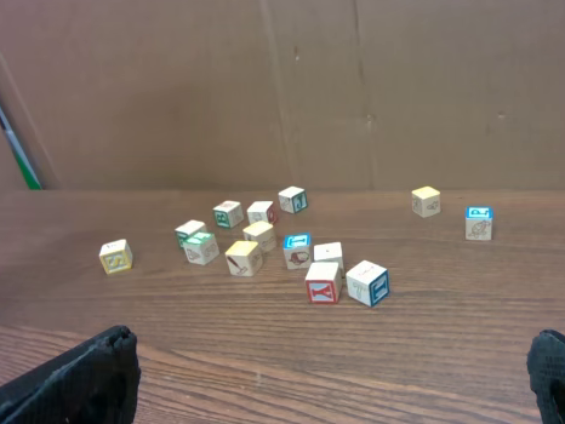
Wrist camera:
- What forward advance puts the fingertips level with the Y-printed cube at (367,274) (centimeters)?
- 25.2 centimeters.
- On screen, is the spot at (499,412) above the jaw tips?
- No.
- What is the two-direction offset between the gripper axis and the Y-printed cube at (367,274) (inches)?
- 0.9 inches right; 6.0 inches down.
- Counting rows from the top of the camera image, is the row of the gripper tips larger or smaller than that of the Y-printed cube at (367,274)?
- Larger.
